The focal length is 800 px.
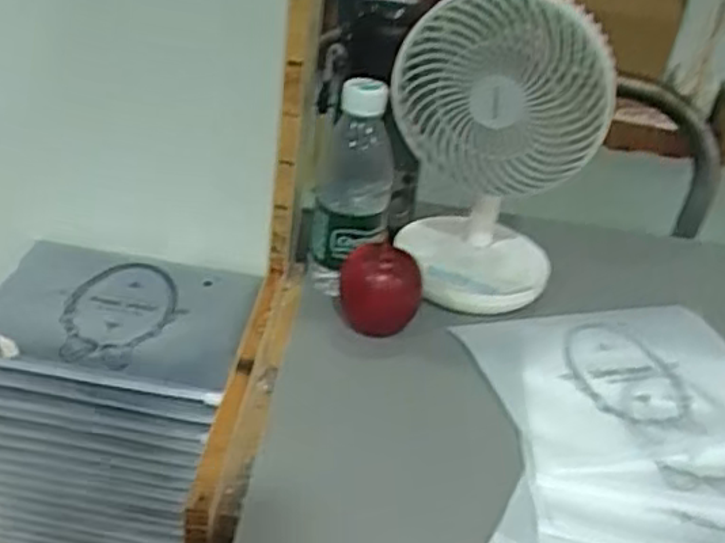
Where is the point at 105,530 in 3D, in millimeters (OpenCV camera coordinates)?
(-221, 222, 692)

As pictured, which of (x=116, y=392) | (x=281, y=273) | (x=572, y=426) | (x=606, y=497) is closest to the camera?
(x=606, y=497)

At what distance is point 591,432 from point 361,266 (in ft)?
0.656

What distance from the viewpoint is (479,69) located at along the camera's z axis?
0.605 metres

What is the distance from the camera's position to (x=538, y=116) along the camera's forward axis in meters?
0.595

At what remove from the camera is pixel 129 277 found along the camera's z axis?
694 mm

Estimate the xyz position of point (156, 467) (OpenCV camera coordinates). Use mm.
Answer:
(-166, 159, 652)

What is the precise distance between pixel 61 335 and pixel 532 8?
17.16 inches

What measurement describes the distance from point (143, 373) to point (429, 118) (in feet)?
0.977

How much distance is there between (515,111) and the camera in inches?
23.62

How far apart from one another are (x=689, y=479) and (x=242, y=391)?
0.303m

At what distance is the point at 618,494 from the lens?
1.635ft

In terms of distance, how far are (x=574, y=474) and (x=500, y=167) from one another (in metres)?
0.248

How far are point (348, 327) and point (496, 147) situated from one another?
0.607 feet

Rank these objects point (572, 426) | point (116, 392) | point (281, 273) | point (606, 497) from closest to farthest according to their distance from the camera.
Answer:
point (606, 497)
point (572, 426)
point (116, 392)
point (281, 273)

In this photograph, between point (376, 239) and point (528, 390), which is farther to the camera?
point (376, 239)

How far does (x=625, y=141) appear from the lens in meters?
2.521

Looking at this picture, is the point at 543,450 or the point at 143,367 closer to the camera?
the point at 543,450

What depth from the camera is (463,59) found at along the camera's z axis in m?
0.598

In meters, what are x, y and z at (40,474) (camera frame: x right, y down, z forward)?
(-0.267, 0.168, 0.667)

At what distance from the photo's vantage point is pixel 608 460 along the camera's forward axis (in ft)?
1.716

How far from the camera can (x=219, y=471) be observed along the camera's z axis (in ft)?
1.590

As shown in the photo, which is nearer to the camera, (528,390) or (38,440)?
(528,390)
